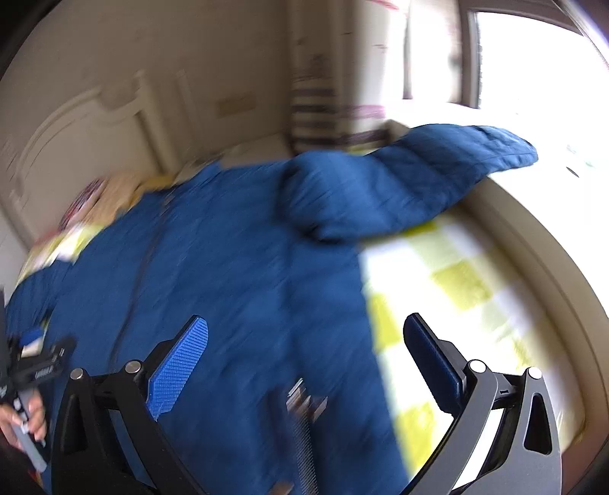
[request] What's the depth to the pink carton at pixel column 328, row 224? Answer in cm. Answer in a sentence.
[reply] The camera can't see the pink carton from here.
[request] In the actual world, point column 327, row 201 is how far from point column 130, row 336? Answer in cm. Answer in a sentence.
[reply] The vector from point column 327, row 201 to point column 130, row 336 has a length of 22.6 centimeters.
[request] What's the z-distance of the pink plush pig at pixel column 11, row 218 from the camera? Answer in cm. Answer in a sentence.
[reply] I'd need a view that shows the pink plush pig, and this one doesn't.
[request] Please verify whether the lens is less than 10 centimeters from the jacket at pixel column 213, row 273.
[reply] No
